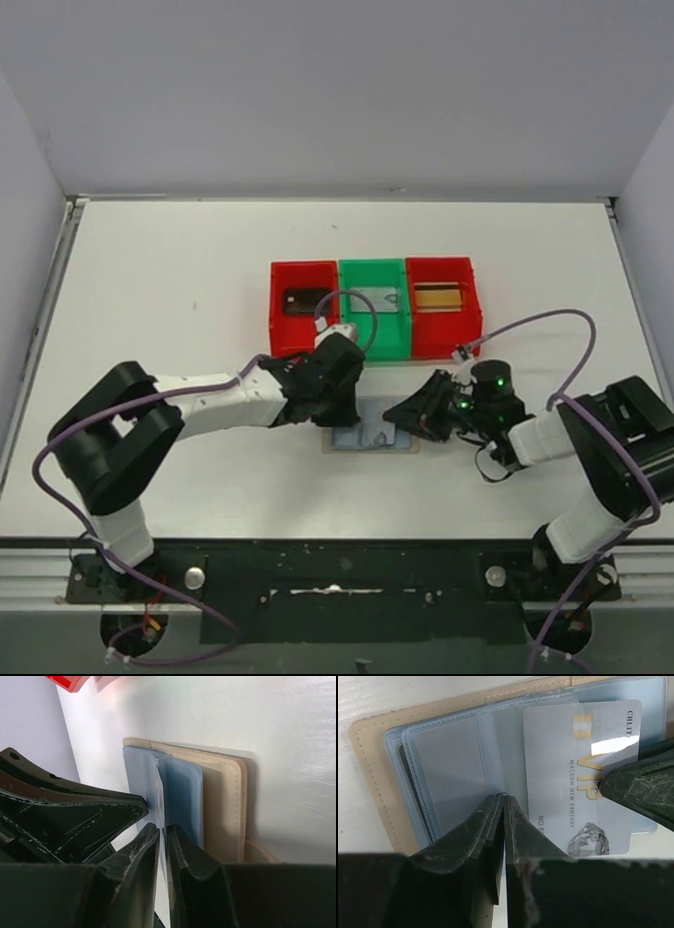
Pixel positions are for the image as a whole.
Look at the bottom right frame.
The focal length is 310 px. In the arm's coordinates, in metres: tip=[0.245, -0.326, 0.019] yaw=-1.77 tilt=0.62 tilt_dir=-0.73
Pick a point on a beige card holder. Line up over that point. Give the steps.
Beige card holder: pixel (373, 771)
Spot straight below the gripper: (496, 793)
Offset right in the picture ≈ -0.055 m
Offset up in the picture ≈ 0.020 m
Picture right, in the arm's axes = (cos(yaw), sin(yaw)) = (cos(-1.77), sin(-1.77)) = (-0.198, -0.980)
Picture up, in the arm's axes = (-sin(yaw), cos(yaw)) = (0.980, -0.198)
Move = offset right × picture right + offset up × picture up = -0.055 × (-0.198, -0.980) + 0.020 × (0.980, -0.198) = (0.030, 0.050) m
Goal = tip + move = (0.245, -0.326) + (0.030, 0.050) = (0.275, -0.276) m
Length of the move = √(0.030² + 0.050²) = 0.058 m
Lined up already (within 0.02 m)? 0.058 ≥ 0.02, so no
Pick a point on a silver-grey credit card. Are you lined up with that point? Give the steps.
Silver-grey credit card: pixel (562, 771)
Spot straight below the gripper: (496, 793)
Offset right in the picture ≈ 0.029 m
Offset up in the picture ≈ 0.013 m
Picture right, in the arm's axes = (cos(yaw), sin(yaw)) = (cos(-1.77), sin(-1.77)) = (-0.198, -0.980)
Picture up, in the arm's axes = (-sin(yaw), cos(yaw)) = (0.980, -0.198)
Move = offset right × picture right + offset up × picture up = 0.029 × (-0.198, -0.980) + 0.013 × (0.980, -0.198) = (0.007, -0.031) m
Goal = tip + move = (0.245, -0.326) + (0.007, -0.031) = (0.252, -0.357) m
Length of the move = √(0.007² + (-0.031)²) = 0.032 m
Lined up (within 0.02 m)? 0.032 ≥ 0.02, so no
